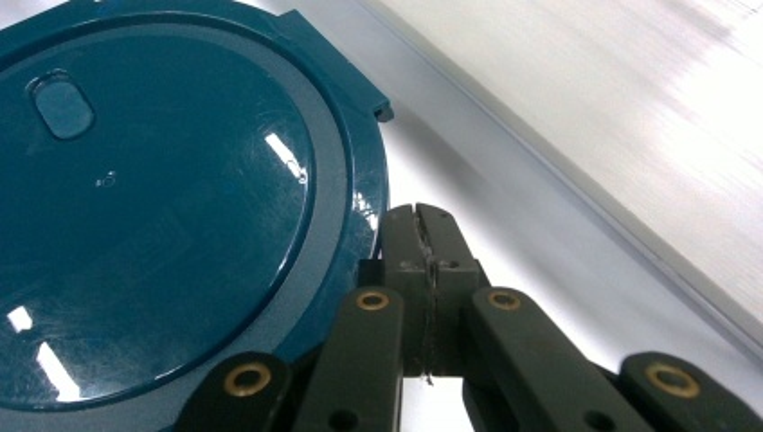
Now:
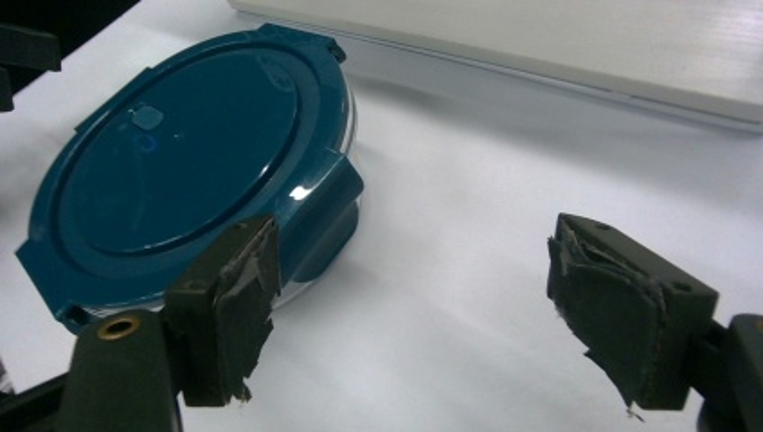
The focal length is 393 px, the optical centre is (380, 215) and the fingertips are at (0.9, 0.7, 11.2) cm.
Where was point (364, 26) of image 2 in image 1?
[413, 30]
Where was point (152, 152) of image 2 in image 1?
[54, 190]
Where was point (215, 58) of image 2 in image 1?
[206, 38]
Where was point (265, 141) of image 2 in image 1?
[252, 250]
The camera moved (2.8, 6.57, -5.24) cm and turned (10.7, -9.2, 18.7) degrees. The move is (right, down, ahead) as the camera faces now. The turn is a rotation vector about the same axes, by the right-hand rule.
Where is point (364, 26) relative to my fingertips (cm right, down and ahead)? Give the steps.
In image 1: (413, 30)
Lens distortion: small
Without the rotation = (413, 30) rotated by (-10.7, 9.2, -18.7) degrees = (425, 100)
Shift in y = 100 − 26 = 74 px
Pixels from centre = 100 − 215 = -115 px
Depth = (focal length × move down − pixels from centre × move ahead) ÷ shift = (393 × 6.57 − (-115) × (-5.24)) ÷ 74 = (2582.01 − 602.6) ÷ 74 = 1979.41 ÷ 74 = 26.7 cm
Right of the camera = (x − centre x) × depth ÷ focal length = (364 − 380) × 26.7 ÷ 393 = -1.1 cm
Down from the camera = (y − centre y) × depth ÷ focal length = (26 − 215) × 26.7 ÷ 393 = -12.8 cm
From the fingertips = (right, down, depth) − fingertips = (-1.1, -12.8, 26.7) − (0.9, 0.7, 11.2) = (-2.0, -13.5, 15.5) cm
Would the fingertips close on that exact spot? no
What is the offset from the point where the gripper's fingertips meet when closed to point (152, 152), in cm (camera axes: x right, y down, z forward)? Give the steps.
In image 1: (54, 190)
Lens distortion: small
Without the rotation = (54, 190) rotated by (-10.7, 9.2, -18.7) degrees = (160, 349)
Shift in y = 349 − 152 = 197 px
Pixels from centre = 349 − 215 = 134 px
Depth = (focal length × move down − pixels from centre × move ahead) ÷ shift = (393 × 6.57 − 134 × (-5.24)) ÷ 197 = (2582.01 − (-702.16)) ÷ 197 = 3284.17 ÷ 197 = 16.7 cm
Right of the camera ≈ -9.9 cm
Down from the camera ≈ -2.7 cm
From the fingertips = (right, down, depth) − fingertips = (-9.9, -2.7, 16.7) − (0.9, 0.7, 11.2) = (-10.8, -3.4, 5.5) cm
Would the fingertips close on that exact spot? no
